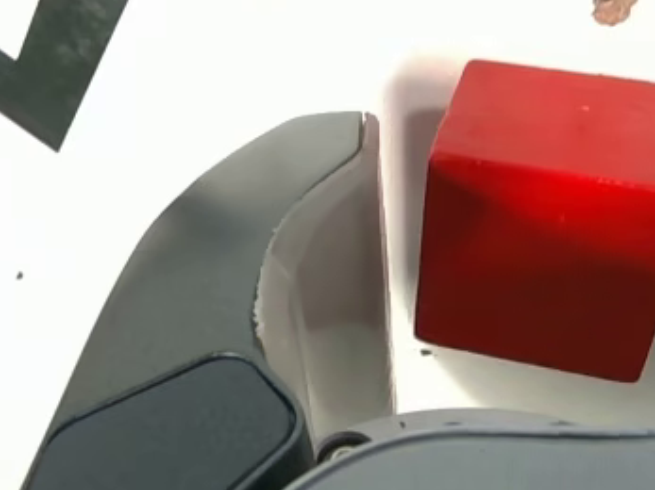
The camera sees the small red cube at pixel (555, 215) at a depth of 11 centimetres.
Point (323, 10) appears at a camera distance of 14 centimetres.
Between point (261, 89) and point (218, 430), the one lying at greater depth is point (261, 89).
As far as I can tell, point (159, 489) is 7 centimetres from the camera.
